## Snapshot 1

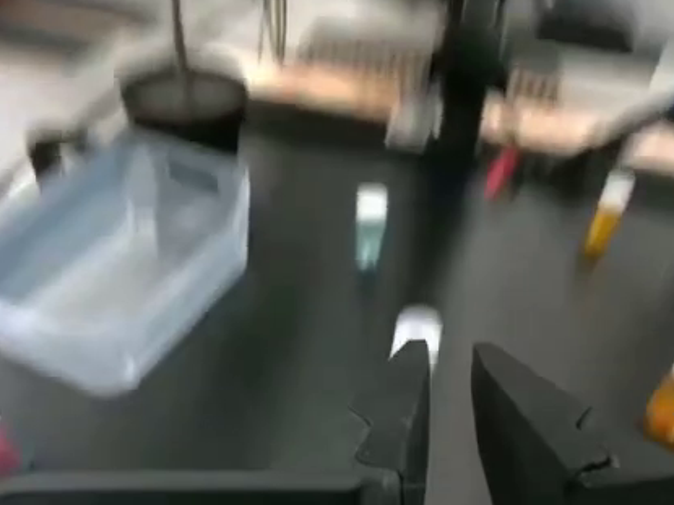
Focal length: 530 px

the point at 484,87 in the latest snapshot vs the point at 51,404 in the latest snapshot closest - the point at 51,404 in the latest snapshot
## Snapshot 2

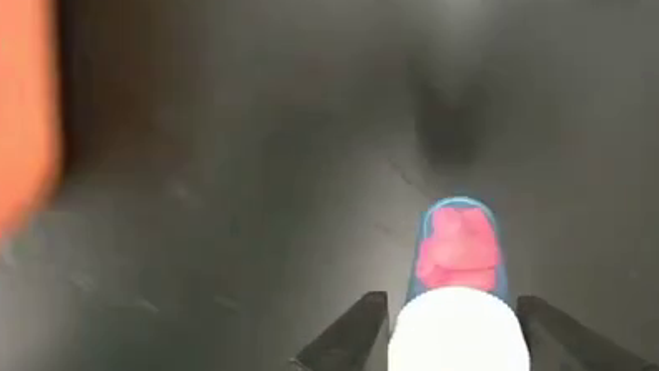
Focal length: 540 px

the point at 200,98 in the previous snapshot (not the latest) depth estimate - 0.527 meters
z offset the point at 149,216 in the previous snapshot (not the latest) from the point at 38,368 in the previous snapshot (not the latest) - 0.130 meters
